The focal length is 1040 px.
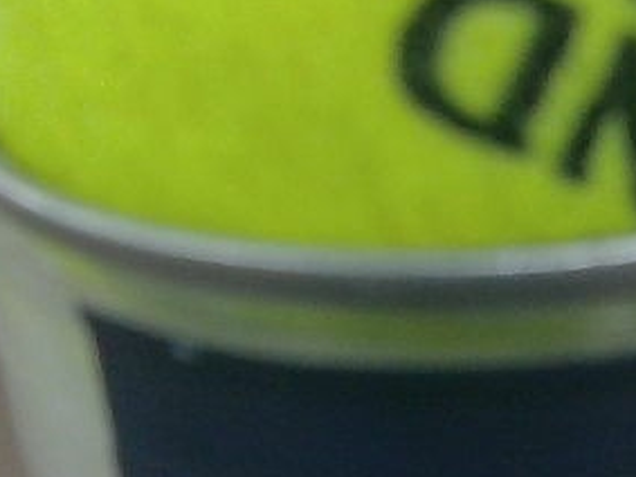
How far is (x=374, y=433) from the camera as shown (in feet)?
0.27

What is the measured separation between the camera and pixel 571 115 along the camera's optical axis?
107mm

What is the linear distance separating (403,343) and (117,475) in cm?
3.4

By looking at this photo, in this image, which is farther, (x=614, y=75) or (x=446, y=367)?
(x=614, y=75)

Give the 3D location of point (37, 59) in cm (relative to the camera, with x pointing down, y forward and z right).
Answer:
(-2.0, 11.5, -3.1)

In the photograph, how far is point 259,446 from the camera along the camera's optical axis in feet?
0.30

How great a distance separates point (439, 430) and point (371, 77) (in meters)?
0.04

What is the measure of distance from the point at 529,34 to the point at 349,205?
0.99 inches

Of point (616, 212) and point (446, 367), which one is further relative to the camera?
point (616, 212)

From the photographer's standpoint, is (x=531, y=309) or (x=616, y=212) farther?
(x=616, y=212)

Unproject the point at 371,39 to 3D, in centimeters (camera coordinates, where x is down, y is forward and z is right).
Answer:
(-1.9, 10.0, 0.5)

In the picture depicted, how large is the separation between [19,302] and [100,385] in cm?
1.7

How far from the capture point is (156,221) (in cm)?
10.9

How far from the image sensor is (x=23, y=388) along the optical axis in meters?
0.12

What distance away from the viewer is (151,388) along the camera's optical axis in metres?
0.10

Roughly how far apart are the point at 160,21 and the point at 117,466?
4.4 centimetres

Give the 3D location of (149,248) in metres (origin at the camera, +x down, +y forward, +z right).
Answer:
(0.001, 0.093, -0.015)

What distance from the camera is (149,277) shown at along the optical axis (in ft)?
0.31

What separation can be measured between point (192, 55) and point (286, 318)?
0.03 meters

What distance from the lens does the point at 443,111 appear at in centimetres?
10.3

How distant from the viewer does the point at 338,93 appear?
0.331 feet
